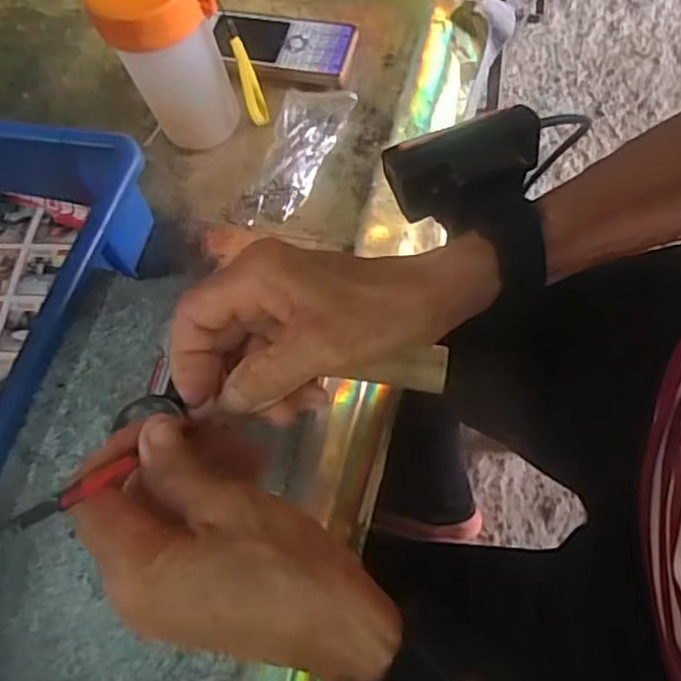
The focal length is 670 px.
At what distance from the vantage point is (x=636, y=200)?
284 millimetres

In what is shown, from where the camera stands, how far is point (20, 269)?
18.59 inches

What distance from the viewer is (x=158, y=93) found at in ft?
1.49

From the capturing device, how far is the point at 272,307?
27.0cm

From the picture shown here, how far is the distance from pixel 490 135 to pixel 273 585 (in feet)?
0.66

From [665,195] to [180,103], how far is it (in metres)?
0.33

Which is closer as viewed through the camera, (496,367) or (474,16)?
(496,367)

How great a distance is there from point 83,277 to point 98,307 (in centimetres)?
2.3

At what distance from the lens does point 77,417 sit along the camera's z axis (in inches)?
14.42

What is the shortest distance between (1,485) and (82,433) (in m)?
0.04

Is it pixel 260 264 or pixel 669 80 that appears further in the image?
pixel 669 80

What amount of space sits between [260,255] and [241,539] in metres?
0.11

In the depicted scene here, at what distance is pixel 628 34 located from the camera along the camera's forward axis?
1.17 meters

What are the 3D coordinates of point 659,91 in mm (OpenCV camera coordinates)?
(548, -429, 1107)

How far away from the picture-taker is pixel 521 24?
1201mm

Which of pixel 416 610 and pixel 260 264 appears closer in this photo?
pixel 260 264

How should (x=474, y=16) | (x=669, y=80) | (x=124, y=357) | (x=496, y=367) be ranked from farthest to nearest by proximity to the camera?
(x=669, y=80) > (x=474, y=16) > (x=496, y=367) > (x=124, y=357)

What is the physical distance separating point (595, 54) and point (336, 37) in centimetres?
85.3

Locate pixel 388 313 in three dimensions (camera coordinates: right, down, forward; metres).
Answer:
(0.019, -0.011, 0.259)

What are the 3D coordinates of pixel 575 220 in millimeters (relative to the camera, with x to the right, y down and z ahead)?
(100, -52, 279)

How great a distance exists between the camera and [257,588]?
8.59 inches

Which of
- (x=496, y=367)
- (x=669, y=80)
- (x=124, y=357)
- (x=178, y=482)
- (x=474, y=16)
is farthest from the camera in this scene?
(x=669, y=80)

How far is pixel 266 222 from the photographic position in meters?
0.47
